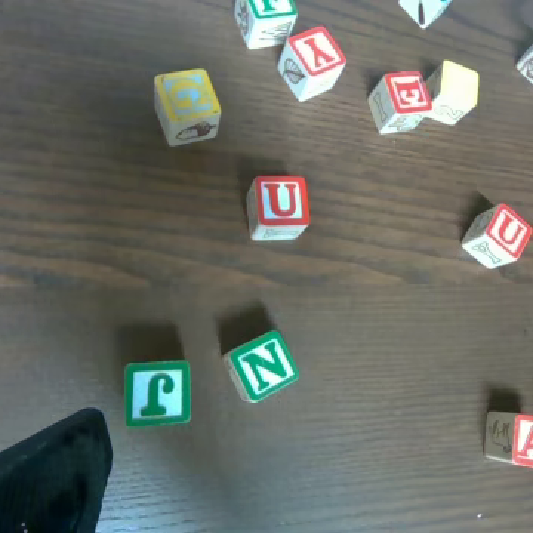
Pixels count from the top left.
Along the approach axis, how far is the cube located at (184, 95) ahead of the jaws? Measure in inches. 8.5 in
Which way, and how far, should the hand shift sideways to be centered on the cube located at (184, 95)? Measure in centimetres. 8.7 cm to the left
